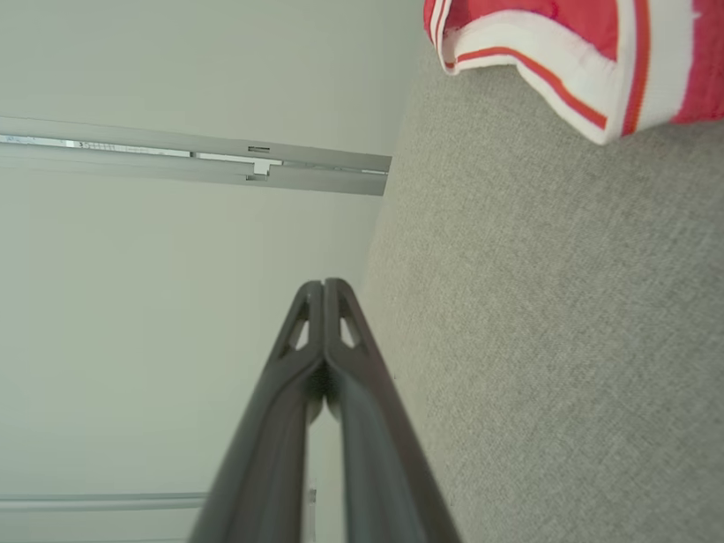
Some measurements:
Q1. Depth-wise, the spot at pixel (591, 396) or the spot at pixel (434, 311): which comes first?
(A) the spot at pixel (434, 311)
(B) the spot at pixel (591, 396)
A1. (B) the spot at pixel (591, 396)

Q2. What's the distance from my viewpoint to the spot at pixel (644, 110)?
(A) 3.4 cm
(B) 12.9 cm
(C) 6.6 cm
A2. (B) 12.9 cm

Q3. Camera-to-spot at pixel (15, 350) range?
(A) 141.9 cm
(B) 39.7 cm
(C) 75.1 cm
(D) 21.0 cm
A3. (C) 75.1 cm

